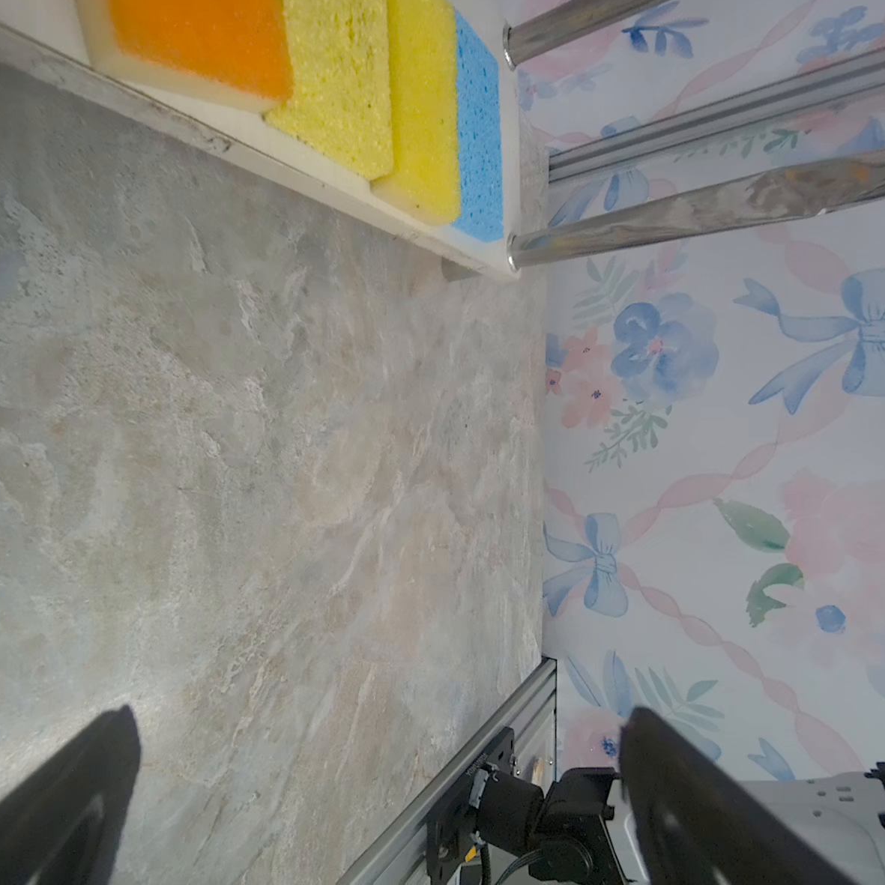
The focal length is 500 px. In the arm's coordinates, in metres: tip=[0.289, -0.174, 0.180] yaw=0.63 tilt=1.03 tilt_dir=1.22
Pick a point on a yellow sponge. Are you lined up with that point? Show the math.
Yellow sponge: pixel (336, 18)
Spot straight below the gripper: (11, 599)
Offset right in the picture ≈ 0.089 m
Offset up in the picture ≈ 0.231 m
Picture right, in the arm's axes = (cos(yaw), sin(yaw)) = (cos(0.63), sin(0.63)) = (0.808, 0.589)
Picture up, in the arm's axes = (-sin(yaw), cos(yaw)) = (-0.589, 0.808)
Move = offset right * picture right + offset up * picture up = 0.089 * (0.808, 0.589) + 0.231 * (-0.589, 0.808) = (-0.064, 0.239) m
Target = tip + move = (0.289, -0.174) + (-0.064, 0.239) = (0.225, 0.065) m
Length of the move = sqrt((-0.064)^2 + 0.239^2) = 0.247 m
Lined up (within 0.02 m)? 0.247 >= 0.02, so no
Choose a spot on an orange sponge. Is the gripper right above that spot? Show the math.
Orange sponge: pixel (196, 40)
Spot straight below the gripper: (11, 599)
Offset right in the picture ≈ 0.018 m
Offset up in the picture ≈ 0.175 m
Picture right, in the arm's axes = (cos(yaw), sin(yaw)) = (cos(0.63), sin(0.63)) = (0.808, 0.589)
Picture up, in the arm's axes = (-sin(yaw), cos(yaw)) = (-0.589, 0.808)
Move = offset right * picture right + offset up * picture up = 0.018 * (0.808, 0.589) + 0.175 * (-0.589, 0.808) = (-0.089, 0.152) m
Target = tip + move = (0.289, -0.174) + (-0.089, 0.152) = (0.200, -0.022) m
Length of the move = sqrt((-0.089)^2 + 0.152^2) = 0.176 m
Lined up (within 0.02 m)? 0.176 >= 0.02, so no
